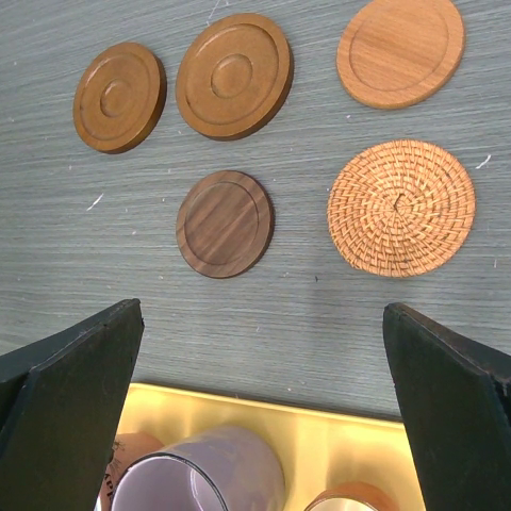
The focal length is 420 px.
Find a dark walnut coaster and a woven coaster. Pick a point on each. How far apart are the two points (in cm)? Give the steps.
Dark walnut coaster: pixel (226, 218), depth ≈ 34.3 cm
Woven coaster: pixel (401, 208), depth ≈ 28.8 cm
Difference across the image ≈ 12.6 cm
Depth difference = 34.3 − 28.8 = 5.5 cm
Total distance = √(difference across the image² + depth difference²) = √(12.6² + 5.5²) = 13.7 cm
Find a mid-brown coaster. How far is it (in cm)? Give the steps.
Location: (119, 98)
Opposite edges: (94, 148), (144, 48)
Size in pixels = √((144 − 94)² + (148 − 48)²) = 112 px
Physical size ≈ 10.7 cm
Depth = focal length × physical size / size in pixels = 420 × 10.7 / 112 = 40.1 cm
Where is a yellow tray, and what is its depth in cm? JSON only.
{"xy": [326, 449], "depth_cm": 29.1}
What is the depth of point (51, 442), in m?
0.089
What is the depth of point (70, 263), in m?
0.416
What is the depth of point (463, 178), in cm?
27.2
